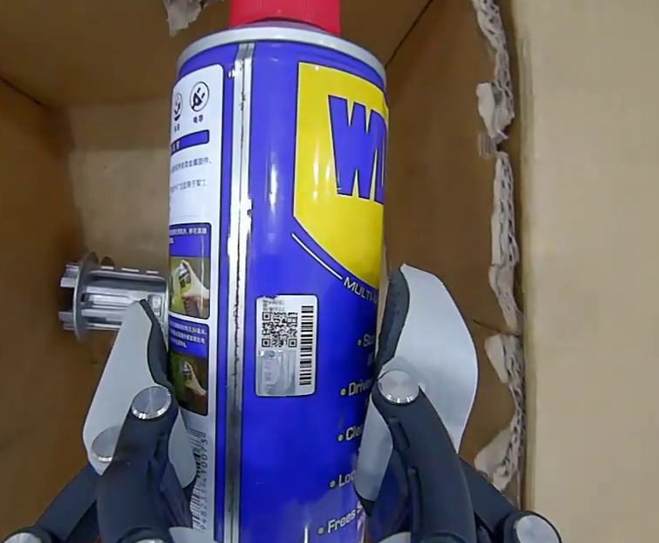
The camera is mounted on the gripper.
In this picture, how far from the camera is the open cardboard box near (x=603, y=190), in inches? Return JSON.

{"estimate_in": 6.1}

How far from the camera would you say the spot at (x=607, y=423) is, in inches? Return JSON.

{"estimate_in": 6.4}

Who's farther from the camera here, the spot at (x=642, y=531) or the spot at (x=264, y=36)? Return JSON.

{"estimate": "spot at (x=642, y=531)"}

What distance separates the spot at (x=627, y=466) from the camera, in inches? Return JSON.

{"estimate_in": 6.5}

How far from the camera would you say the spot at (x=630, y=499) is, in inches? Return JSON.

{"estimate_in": 6.5}

